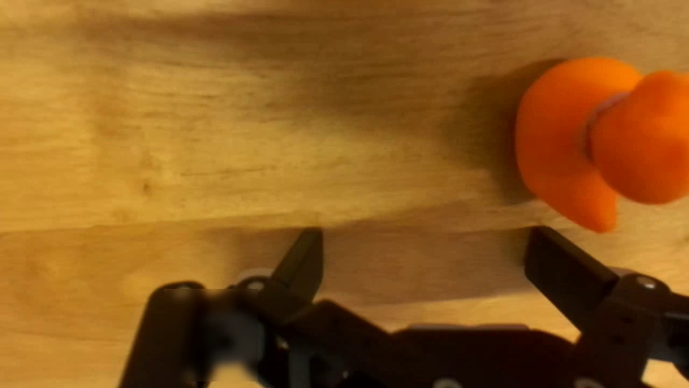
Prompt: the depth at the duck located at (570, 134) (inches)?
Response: Roughly 4.3 in from the viewpoint.

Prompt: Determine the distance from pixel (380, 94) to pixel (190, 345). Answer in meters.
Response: I get 0.090 m.

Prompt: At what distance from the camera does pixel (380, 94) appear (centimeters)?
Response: The camera is 12.7 cm from pixel (380, 94).

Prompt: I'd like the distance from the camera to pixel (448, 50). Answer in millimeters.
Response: I'd say 122 mm.

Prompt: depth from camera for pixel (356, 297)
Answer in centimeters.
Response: The depth is 16.3 cm.

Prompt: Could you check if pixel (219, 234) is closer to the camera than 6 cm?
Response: No.

